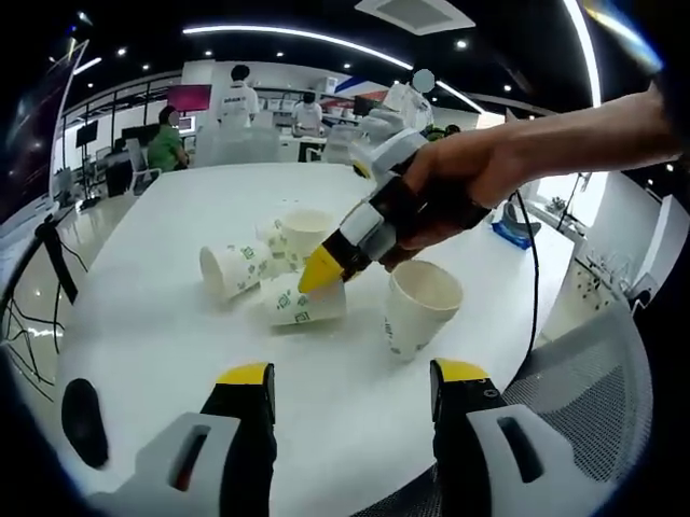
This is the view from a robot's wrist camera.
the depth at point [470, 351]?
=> 25.3 cm from the camera.
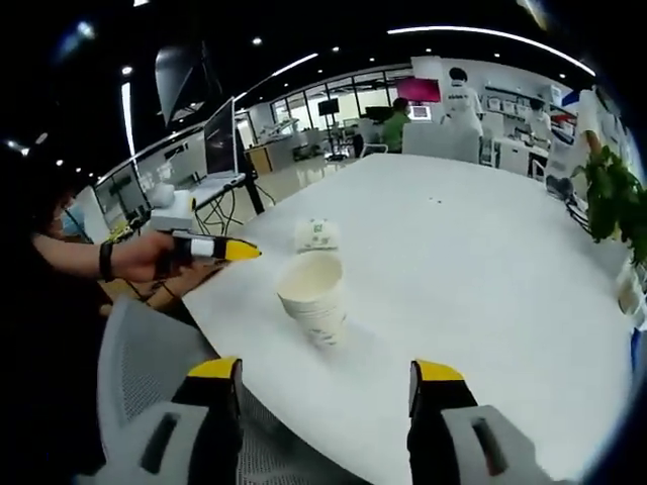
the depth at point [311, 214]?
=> 59.4 cm from the camera.
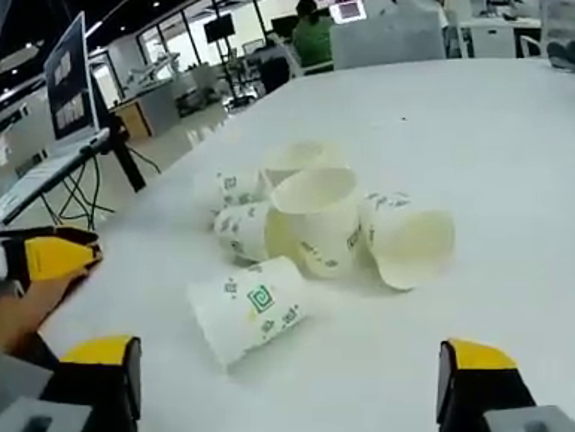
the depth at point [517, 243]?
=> 23.6 cm from the camera.
